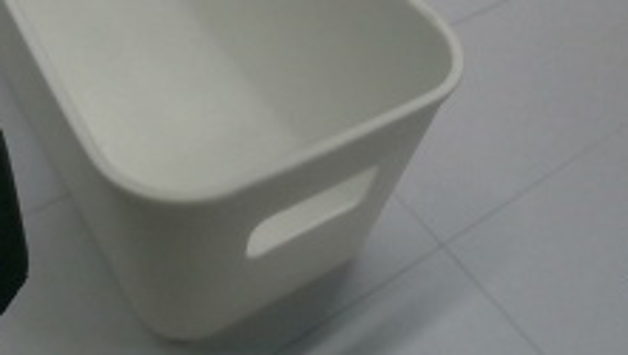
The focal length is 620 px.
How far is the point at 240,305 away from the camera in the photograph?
0.620 ft

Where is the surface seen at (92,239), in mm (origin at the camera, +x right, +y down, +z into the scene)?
(-80, 23, 218)

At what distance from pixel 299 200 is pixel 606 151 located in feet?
0.625

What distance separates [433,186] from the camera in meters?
0.255

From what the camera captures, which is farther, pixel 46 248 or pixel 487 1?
pixel 487 1

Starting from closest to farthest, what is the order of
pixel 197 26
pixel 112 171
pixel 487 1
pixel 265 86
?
pixel 112 171 → pixel 265 86 → pixel 197 26 → pixel 487 1

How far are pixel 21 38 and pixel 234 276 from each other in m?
0.080

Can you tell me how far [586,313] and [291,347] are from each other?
11.2cm

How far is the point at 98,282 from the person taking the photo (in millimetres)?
209

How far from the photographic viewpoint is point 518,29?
0.324m

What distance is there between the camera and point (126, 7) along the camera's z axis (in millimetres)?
290

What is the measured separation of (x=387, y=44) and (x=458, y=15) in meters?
0.157

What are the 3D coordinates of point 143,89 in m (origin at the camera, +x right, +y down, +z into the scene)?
(-0.073, -0.037, 0.263)

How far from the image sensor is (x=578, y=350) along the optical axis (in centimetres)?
22.1

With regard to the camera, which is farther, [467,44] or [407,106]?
[467,44]

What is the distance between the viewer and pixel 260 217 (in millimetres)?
142

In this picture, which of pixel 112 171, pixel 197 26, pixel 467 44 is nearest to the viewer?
pixel 112 171

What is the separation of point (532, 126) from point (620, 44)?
0.290 ft

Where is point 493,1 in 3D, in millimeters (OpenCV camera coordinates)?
(95, -93, 336)

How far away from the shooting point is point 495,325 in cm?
22.2

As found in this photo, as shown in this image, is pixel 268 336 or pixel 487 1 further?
pixel 487 1

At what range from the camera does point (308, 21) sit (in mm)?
213

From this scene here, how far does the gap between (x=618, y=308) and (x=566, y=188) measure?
0.179ft
